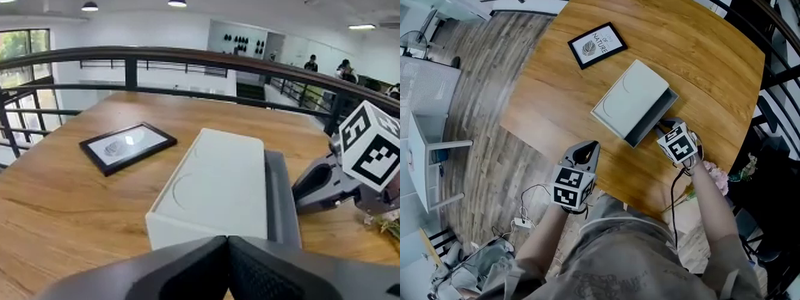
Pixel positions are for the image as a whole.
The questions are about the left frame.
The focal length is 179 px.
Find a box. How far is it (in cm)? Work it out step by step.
Pixel: (208, 190)
Opposite edges: (162, 190), (266, 184)
Size in pixels = √((266 - 162)² + (190 - 184)²) = 104 px
Physical size ≈ 15.1 cm
Distance from the camera = focal length · physical size / size in pixels = 179 · 15.1 / 104 = 26.0 cm
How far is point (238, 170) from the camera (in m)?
0.292
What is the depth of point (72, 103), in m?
4.590
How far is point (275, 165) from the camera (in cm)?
35.0
